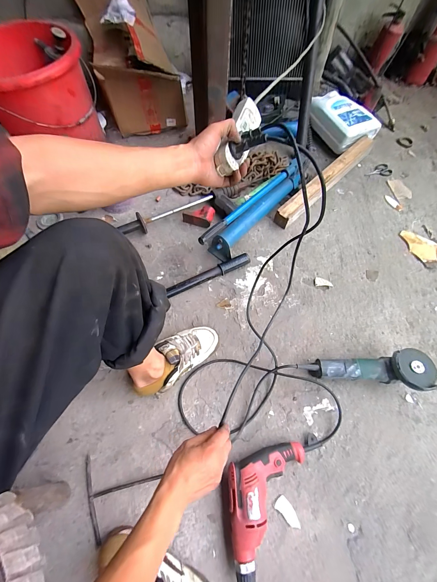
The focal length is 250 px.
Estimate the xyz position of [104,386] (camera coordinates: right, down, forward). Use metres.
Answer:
(-0.312, 0.262, 0.681)

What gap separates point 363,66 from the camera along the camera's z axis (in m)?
1.18

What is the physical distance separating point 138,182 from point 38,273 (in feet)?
0.56

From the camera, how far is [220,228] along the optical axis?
27.09 inches

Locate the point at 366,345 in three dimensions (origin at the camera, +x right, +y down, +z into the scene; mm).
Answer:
(440, 162, 736)

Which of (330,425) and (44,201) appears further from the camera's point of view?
(330,425)

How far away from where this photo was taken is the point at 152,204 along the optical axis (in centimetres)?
94.8

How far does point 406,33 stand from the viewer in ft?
3.78

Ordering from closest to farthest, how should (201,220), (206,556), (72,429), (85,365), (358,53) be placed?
(85,365)
(206,556)
(72,429)
(201,220)
(358,53)

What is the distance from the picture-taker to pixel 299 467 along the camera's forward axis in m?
0.61

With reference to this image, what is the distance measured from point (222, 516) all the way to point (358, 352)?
0.55 m

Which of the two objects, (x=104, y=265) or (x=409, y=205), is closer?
(x=104, y=265)

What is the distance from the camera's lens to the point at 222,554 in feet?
1.79

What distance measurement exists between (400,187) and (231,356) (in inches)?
37.01

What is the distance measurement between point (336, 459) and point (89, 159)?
2.614 ft

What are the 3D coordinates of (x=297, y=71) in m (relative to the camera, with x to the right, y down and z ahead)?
(0.329, -0.914, 1.032)

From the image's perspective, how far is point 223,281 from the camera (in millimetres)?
816

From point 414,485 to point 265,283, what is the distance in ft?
2.06

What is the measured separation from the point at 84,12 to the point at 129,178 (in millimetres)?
1297

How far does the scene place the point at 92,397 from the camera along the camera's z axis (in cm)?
67.1

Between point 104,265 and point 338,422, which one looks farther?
point 338,422

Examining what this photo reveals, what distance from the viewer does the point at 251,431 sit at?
63.9cm

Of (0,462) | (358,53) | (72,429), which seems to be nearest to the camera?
(0,462)
